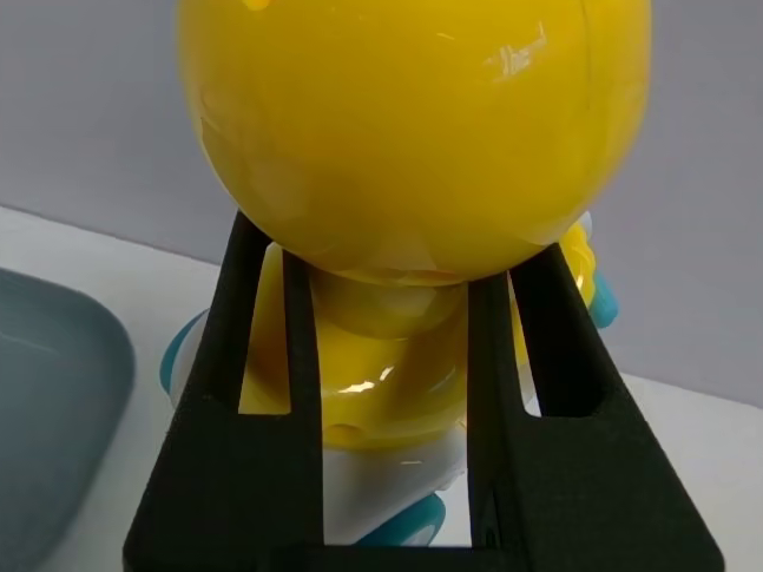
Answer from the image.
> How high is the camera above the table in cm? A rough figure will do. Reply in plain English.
It's 28 cm up.
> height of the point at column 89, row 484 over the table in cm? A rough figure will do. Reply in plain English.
Its height is 0 cm.
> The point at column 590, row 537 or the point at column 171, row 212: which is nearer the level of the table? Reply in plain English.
The point at column 171, row 212 is lower.
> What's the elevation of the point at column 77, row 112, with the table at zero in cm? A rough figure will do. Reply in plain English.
Its height is 8 cm.
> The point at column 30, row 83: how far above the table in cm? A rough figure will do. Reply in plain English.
It's 8 cm up.
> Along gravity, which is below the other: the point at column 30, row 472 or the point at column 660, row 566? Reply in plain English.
The point at column 30, row 472 is lower.
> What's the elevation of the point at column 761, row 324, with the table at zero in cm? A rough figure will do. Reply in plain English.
Its height is 6 cm.
